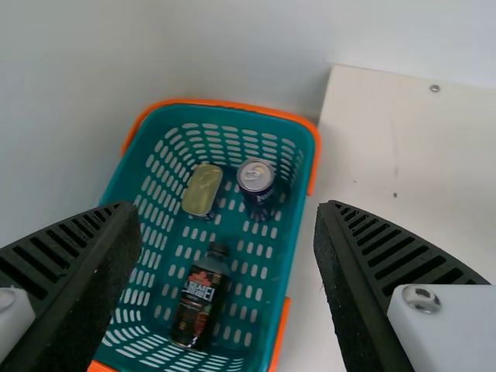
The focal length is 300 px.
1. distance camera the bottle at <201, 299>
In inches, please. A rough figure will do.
about 18 in
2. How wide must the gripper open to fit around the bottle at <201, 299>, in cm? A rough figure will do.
about 7 cm
